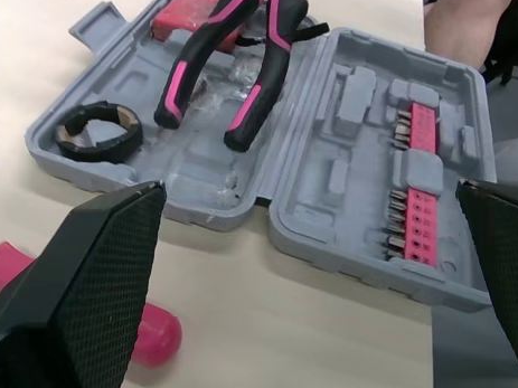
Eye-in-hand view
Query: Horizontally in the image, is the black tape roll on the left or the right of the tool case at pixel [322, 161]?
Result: left
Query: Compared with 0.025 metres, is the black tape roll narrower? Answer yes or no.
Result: no
